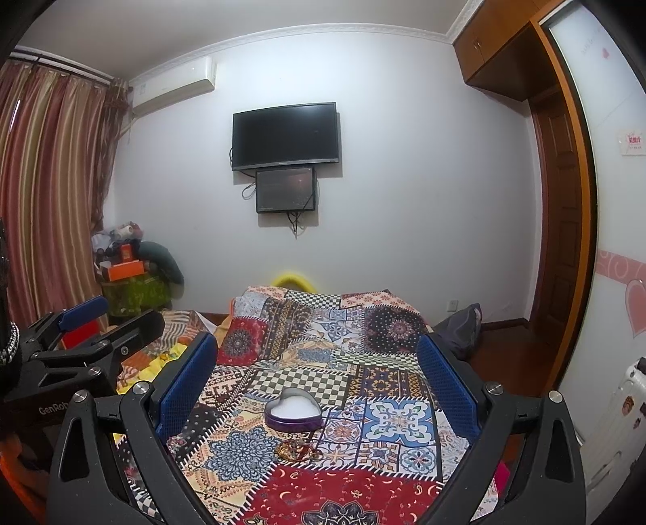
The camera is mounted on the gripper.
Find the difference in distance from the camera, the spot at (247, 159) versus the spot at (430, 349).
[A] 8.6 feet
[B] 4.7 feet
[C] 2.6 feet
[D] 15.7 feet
B
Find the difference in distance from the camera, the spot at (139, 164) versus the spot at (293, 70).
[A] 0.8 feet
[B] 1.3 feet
A
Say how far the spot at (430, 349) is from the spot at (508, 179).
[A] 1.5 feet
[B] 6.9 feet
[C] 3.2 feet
B
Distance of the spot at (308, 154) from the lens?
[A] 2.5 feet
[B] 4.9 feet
B
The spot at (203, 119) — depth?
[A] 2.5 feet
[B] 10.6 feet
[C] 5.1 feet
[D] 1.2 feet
C
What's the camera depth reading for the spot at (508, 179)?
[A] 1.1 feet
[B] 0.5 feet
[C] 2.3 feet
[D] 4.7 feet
D
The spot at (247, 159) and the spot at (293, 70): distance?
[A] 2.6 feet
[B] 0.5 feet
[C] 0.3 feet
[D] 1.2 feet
A
